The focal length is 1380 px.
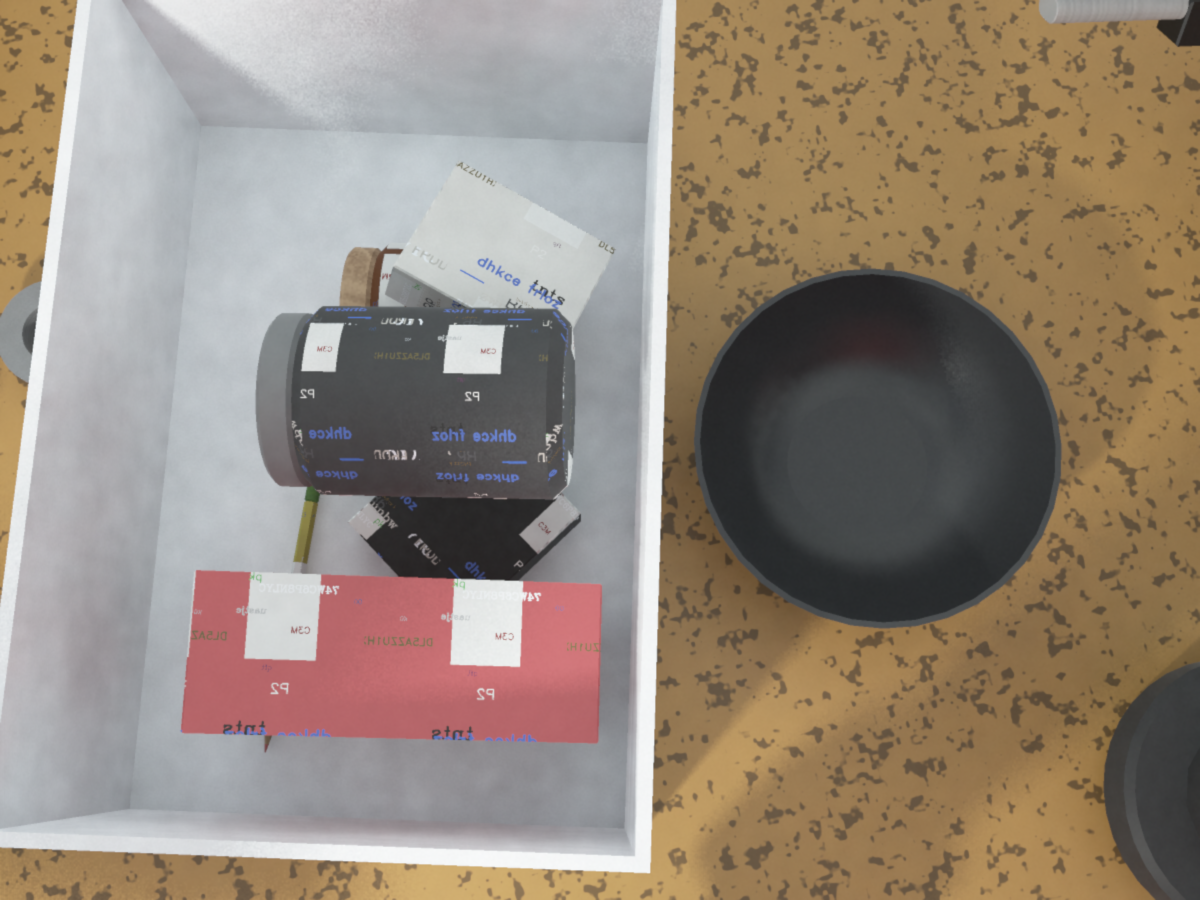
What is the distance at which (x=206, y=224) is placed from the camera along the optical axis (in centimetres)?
75.3

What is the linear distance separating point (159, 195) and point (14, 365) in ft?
0.395

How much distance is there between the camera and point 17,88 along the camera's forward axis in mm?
772

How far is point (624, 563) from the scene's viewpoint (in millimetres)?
717

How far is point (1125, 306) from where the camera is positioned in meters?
0.751

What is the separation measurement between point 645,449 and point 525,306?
9.0 centimetres

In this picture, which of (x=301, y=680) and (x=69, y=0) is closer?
(x=301, y=680)

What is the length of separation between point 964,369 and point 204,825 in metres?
0.433

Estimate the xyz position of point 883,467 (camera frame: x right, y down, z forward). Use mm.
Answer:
(150, 9, 727)

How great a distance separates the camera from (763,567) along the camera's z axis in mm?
679

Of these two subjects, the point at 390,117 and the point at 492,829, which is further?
the point at 390,117

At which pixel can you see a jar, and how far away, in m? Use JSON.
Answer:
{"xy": [418, 401], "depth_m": 0.553}

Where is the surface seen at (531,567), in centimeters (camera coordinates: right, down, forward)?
(-3.6, 6.1, 71.3)

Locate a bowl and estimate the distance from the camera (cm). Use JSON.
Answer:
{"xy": [877, 448], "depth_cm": 73.0}

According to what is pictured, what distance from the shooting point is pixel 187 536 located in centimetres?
71.8

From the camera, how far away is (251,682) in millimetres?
574

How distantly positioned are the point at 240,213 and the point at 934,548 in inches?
16.31

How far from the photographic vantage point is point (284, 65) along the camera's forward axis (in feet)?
2.269
